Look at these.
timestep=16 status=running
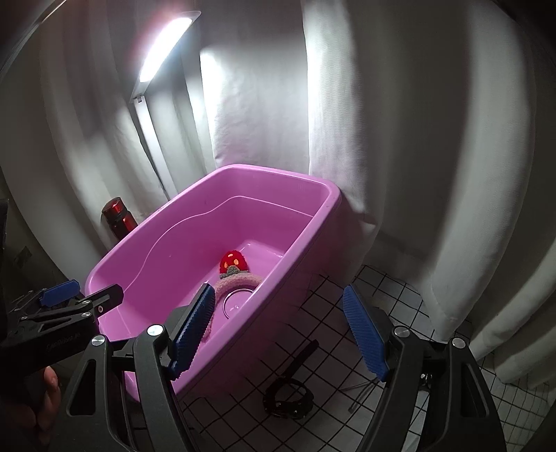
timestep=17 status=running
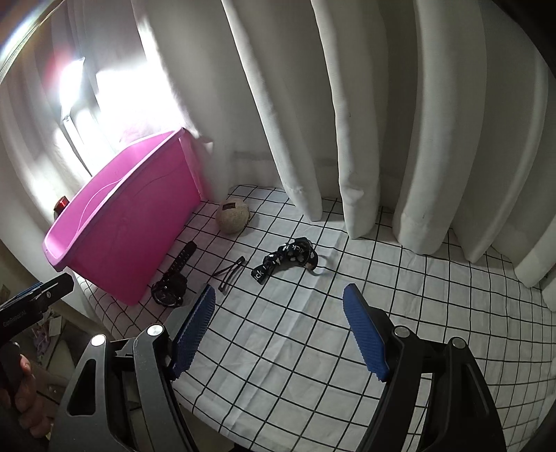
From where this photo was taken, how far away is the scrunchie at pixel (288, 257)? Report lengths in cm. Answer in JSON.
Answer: {"value_cm": 32.9}
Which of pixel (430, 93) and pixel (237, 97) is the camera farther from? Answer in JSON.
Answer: {"value": "pixel (237, 97)"}
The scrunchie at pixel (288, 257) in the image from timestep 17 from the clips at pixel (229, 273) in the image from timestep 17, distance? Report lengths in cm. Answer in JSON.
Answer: {"value_cm": 10.2}
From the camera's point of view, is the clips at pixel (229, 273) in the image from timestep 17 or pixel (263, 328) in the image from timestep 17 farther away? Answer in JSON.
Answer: {"value": "clips at pixel (229, 273) in the image from timestep 17"}
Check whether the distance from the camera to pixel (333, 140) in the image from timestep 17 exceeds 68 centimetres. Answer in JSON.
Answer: {"value": false}
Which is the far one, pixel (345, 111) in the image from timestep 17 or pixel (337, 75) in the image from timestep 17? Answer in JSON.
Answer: {"value": "pixel (345, 111) in the image from timestep 17"}
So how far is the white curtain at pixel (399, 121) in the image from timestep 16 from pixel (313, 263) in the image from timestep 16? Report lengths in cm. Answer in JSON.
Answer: {"value_cm": 24.2}
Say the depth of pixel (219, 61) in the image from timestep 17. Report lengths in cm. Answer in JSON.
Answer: {"value_cm": 27.0}
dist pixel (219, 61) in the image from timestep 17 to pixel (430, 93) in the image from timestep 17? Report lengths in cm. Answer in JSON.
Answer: {"value_cm": 33.4}
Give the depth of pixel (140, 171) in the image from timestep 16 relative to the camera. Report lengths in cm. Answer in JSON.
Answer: {"value_cm": 45.4}
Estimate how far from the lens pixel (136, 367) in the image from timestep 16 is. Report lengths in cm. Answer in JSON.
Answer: {"value_cm": 5.0}
